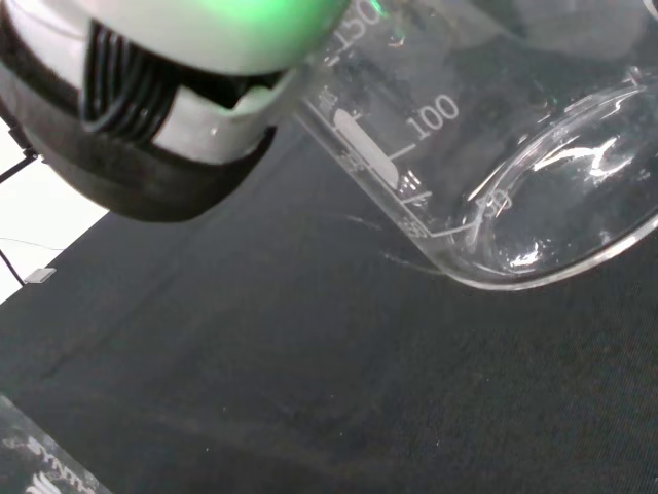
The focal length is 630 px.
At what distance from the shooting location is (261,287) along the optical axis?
33.3cm

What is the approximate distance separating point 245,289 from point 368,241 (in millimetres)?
76

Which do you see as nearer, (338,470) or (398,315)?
(338,470)

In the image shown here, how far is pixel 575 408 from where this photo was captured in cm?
17.3

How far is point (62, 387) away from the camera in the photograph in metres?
0.359

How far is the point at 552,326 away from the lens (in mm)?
202

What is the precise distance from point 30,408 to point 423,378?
0.253 meters

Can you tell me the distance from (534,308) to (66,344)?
315 mm

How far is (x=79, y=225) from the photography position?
67.8cm

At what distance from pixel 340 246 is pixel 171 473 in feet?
0.447

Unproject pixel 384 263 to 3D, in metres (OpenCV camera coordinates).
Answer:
(0.024, 0.007, 0.287)

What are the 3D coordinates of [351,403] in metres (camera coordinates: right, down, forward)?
(0.007, 0.055, 0.221)

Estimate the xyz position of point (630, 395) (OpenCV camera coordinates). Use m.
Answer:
(0.079, 0.039, 0.167)

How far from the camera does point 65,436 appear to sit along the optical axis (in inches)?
12.23

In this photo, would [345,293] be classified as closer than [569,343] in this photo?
No

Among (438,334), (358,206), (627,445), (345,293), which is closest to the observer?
(627,445)

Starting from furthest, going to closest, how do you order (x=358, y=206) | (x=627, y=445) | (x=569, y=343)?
(x=358, y=206) > (x=569, y=343) > (x=627, y=445)

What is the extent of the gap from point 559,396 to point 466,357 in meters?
0.038

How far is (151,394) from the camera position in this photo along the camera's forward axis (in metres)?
0.300

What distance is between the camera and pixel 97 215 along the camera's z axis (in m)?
0.679

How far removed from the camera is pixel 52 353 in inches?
16.15

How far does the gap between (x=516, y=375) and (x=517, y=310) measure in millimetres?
30

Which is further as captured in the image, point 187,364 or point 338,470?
point 187,364
